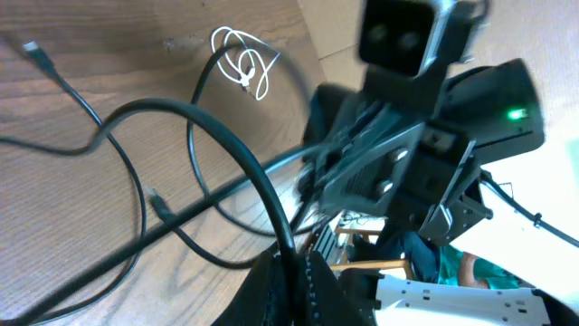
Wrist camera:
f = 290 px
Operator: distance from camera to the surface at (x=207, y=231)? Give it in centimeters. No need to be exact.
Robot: 40 cm
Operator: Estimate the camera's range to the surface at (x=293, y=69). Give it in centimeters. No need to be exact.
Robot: 71 cm
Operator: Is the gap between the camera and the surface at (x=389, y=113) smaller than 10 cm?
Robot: no
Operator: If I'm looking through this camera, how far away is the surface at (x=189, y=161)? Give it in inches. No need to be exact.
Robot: 16 in
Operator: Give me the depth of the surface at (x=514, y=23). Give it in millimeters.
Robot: 651 mm
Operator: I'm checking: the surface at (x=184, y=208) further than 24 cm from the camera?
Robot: yes
